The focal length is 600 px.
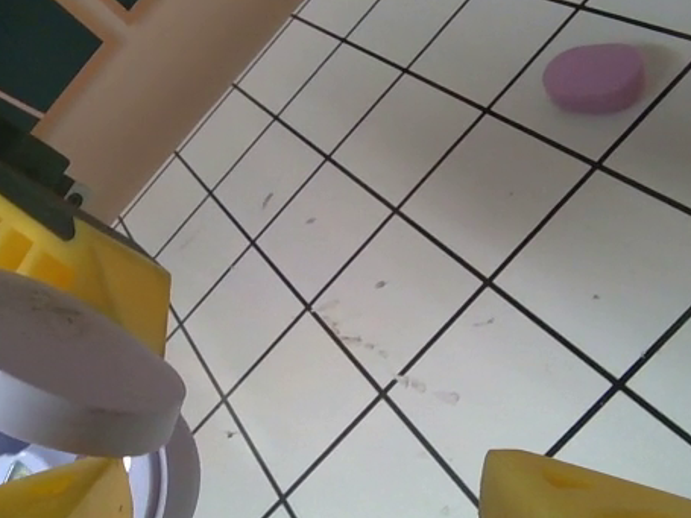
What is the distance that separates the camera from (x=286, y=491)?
15.95 inches

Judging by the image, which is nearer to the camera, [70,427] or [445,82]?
[70,427]

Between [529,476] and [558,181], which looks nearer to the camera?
[529,476]

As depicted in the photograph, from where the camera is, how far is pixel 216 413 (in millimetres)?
468

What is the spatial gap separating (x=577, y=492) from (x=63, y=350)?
7.8 centimetres

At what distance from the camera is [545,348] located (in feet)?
1.178

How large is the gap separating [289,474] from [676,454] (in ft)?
0.761

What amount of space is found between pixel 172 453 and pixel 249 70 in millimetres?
606

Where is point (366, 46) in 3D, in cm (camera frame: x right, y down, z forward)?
(1.9, -20.0, 56.8)

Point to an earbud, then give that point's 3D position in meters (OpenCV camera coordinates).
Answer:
(594, 78), at (0.158, -0.115, 0.396)

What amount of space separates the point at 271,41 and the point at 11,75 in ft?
0.920

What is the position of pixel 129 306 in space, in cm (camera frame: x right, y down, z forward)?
(-5.0, 1.1, 13.5)

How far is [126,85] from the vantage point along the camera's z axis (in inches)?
26.51

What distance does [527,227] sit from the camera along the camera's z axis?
1.311 ft

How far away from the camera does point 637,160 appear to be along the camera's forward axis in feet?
1.250

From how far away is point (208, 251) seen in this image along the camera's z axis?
1.838 feet

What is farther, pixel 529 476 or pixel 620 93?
pixel 620 93

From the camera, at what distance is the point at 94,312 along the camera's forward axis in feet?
0.382
